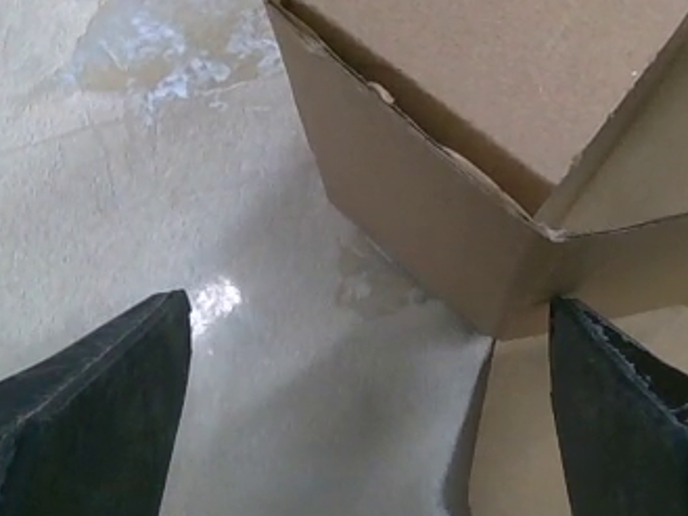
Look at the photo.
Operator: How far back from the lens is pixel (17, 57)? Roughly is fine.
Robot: 20 cm
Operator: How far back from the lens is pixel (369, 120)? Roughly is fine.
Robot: 12 cm
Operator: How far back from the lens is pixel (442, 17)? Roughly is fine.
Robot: 11 cm
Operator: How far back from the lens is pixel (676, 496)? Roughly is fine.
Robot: 8 cm
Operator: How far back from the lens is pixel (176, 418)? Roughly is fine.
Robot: 15 cm
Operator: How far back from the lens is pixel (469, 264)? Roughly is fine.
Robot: 15 cm
